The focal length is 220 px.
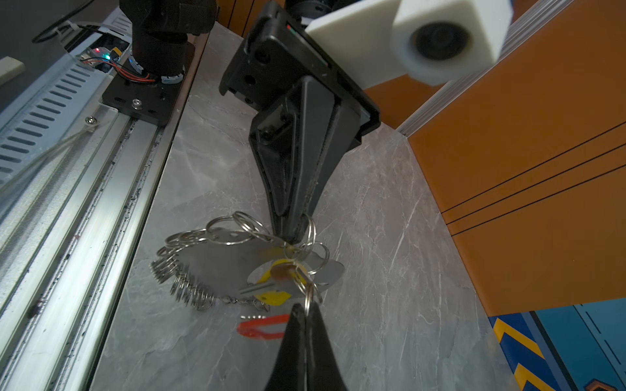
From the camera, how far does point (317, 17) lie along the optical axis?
15.9 centimetres

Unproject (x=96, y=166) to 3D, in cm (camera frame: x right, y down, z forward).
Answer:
(-22.1, -2.2, 23.3)

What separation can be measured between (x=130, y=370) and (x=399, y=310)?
0.36m

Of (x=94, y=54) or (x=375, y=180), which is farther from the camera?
(x=375, y=180)

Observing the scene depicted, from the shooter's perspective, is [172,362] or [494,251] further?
[494,251]

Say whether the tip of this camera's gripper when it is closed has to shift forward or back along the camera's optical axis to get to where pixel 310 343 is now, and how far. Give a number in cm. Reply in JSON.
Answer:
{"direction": "back", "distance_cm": 2.4}

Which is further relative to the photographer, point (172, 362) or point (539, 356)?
point (539, 356)

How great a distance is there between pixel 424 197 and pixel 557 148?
29.7 centimetres

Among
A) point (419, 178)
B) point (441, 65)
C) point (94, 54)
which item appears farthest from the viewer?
point (419, 178)

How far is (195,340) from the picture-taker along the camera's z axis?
0.21 m

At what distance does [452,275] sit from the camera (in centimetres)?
52.0

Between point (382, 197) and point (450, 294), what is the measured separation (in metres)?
0.24

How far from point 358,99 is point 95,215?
261 millimetres

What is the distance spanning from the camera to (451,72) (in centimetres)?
9.1

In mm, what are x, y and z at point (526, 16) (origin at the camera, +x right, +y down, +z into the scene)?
(599, -436, 594)

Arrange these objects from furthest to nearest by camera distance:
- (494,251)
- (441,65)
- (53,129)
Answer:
(494,251)
(53,129)
(441,65)

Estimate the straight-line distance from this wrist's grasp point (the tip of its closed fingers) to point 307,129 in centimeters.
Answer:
8.2

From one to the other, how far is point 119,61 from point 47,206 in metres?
0.21

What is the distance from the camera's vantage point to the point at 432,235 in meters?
0.56

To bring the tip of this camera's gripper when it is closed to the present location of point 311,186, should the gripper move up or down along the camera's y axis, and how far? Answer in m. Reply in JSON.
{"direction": "up", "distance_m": 0.051}

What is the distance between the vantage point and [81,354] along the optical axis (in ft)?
0.55

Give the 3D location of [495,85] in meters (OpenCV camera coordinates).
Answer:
(0.567, -0.288, 0.653)

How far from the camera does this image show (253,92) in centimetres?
13.8

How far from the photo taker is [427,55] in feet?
0.29

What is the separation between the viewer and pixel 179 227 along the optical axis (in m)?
0.25

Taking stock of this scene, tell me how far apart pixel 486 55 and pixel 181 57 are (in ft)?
1.20

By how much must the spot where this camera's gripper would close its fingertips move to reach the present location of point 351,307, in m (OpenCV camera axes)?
(0.068, 0.111, 0.226)
